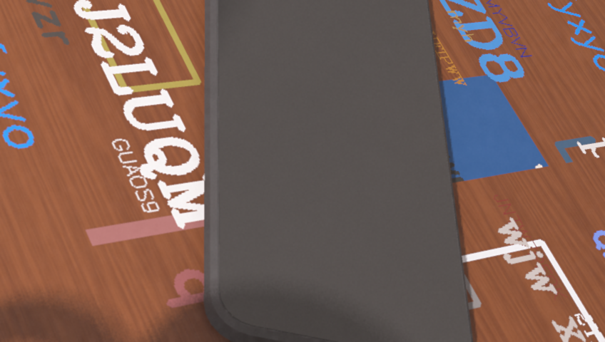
the surface at column 347, row 242 observed depth ... 41.8 cm.
the surface at column 516, row 137 compared to the surface at column 5, row 171, nearer ... The surface at column 5, row 171.
the surface at column 370, row 303 camera distance ... 40.8 cm.
the surface at column 346, row 88 to the surface at column 347, row 242 straight line ... 5.9 cm.
the surface at column 135, row 69 depth ... 43.9 cm.
lens-to-surface at column 346, row 88 distance ... 45.7 cm.
distance the surface at column 5, row 171 to the surface at column 370, row 303 ... 10.4 cm.
camera-to-surface at column 341, row 206 distance ... 42.6 cm.
